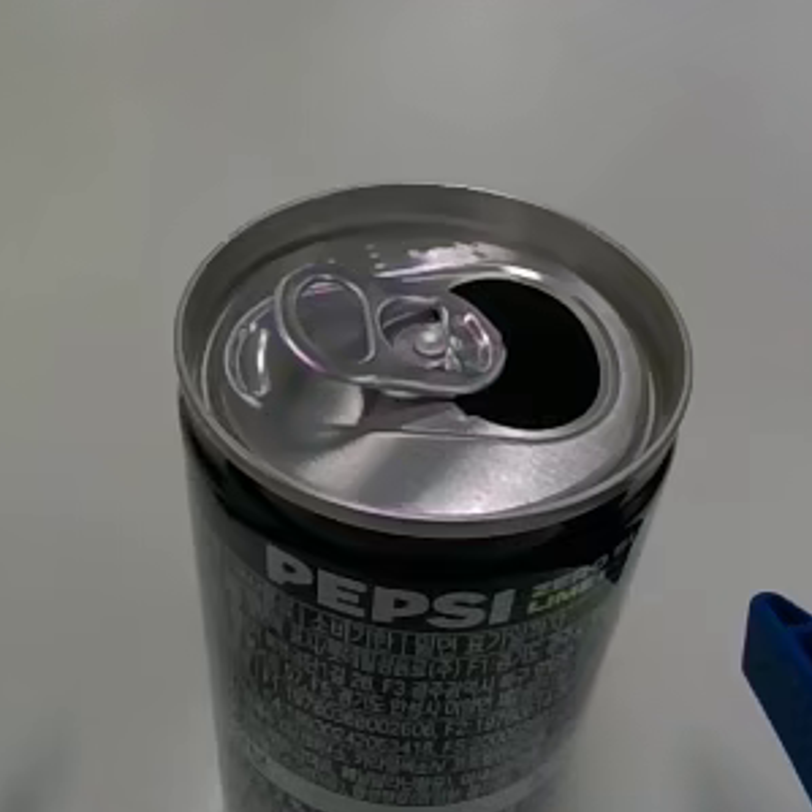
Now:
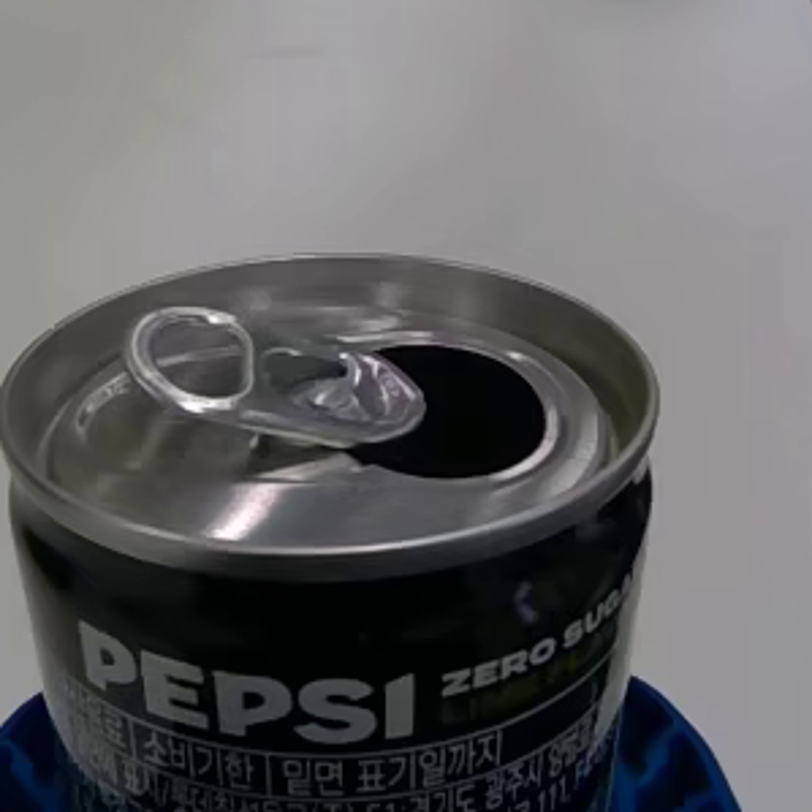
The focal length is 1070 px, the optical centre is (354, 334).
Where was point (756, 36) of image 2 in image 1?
out of view
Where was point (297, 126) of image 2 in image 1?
[316, 67]
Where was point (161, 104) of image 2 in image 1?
[181, 66]
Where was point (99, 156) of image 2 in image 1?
[119, 114]
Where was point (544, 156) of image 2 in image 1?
[575, 60]
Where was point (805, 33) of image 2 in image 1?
out of view
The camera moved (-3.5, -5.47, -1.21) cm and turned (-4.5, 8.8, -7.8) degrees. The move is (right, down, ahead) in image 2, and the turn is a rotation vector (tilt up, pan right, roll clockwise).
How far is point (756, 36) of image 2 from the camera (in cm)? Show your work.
In image 1: out of view, so can't triangulate
Depth ≈ 51.5 cm
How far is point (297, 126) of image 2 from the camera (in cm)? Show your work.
In image 1: (316, 67)
Lens distortion: small
With the camera's turn undone = (316, 67) rotated by (4.5, -8.8, 7.8) degrees = (191, -43)
Disparity in y = -43 - 126 = -169 px
Pixels from centre = -43 - 334 = -377 px
Depth = (focal length × move down - pixels from centre × move ahead) / disparity = (1070 × (-5.47) - (-377) × (-1.21)) / (-169) = (-5852.9 - 456.17) / (-169) = -6309.07 / (-169) = 37.3 cm
